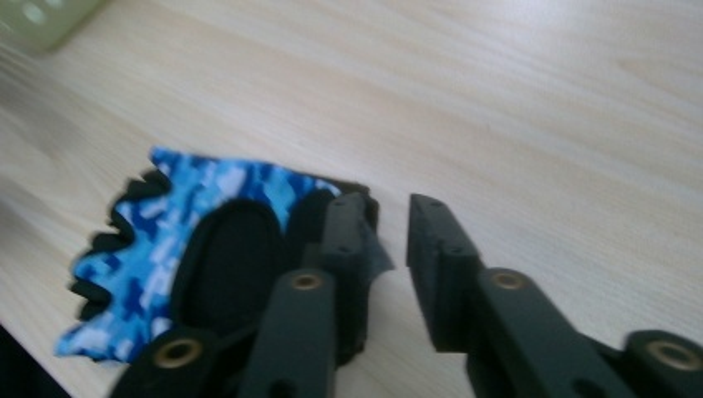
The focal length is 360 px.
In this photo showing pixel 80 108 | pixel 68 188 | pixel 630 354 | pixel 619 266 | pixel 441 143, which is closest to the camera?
pixel 630 354

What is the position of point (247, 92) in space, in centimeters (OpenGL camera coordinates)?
(-5.7, 5.9, -19.9)

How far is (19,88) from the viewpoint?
227mm

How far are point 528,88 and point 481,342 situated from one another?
0.149 metres

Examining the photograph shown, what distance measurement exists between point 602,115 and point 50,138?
0.293 metres

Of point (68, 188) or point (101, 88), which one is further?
point (101, 88)

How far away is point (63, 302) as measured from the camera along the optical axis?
165 mm

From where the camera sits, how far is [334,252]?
73 millimetres

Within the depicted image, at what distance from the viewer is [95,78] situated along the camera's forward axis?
0.221m

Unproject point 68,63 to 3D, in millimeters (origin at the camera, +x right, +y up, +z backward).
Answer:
(-181, 87, -230)

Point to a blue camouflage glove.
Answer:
[208, 256]

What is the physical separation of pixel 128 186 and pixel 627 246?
0.694 feet

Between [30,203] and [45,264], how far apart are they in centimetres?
4.0

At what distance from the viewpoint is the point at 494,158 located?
0.164 metres

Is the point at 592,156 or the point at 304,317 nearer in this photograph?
the point at 304,317

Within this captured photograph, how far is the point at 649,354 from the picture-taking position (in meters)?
0.054

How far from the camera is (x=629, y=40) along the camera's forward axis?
0.587ft

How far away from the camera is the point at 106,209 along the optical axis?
182 mm
